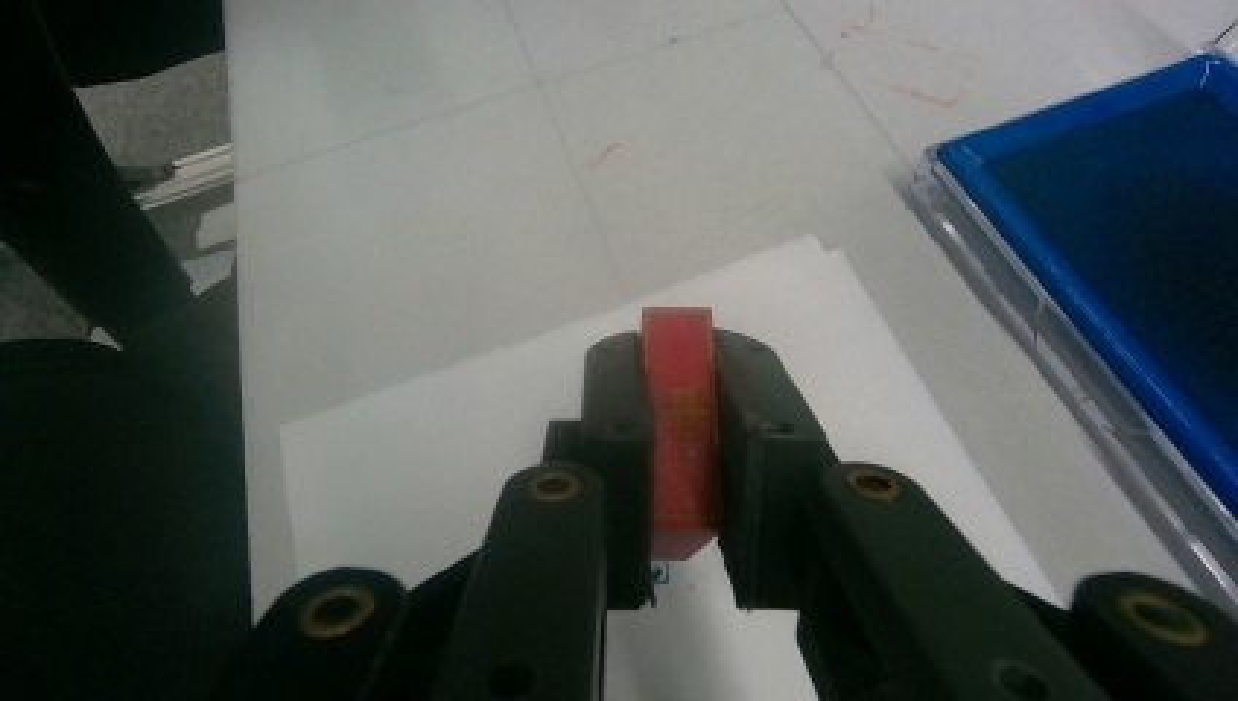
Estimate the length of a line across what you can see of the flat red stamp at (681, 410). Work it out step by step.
Actual size ≈ 3.9 cm
Endpoints: (677, 309), (689, 554)
Apparent size = √((689 - 677)² + (554 - 309)²) = 245 px
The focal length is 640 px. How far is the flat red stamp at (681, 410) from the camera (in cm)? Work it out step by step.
Depth = focal length × actual size / apparent size = 640 × 3.9 / 245 = 10.2 cm
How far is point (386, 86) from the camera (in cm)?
22.3
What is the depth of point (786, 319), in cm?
16.4
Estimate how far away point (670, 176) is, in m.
0.192
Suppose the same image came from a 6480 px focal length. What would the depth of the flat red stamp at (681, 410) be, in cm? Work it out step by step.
Depth = focal length × actual size / apparent size = 6480 × 3.9 / 245 = 103.2 cm
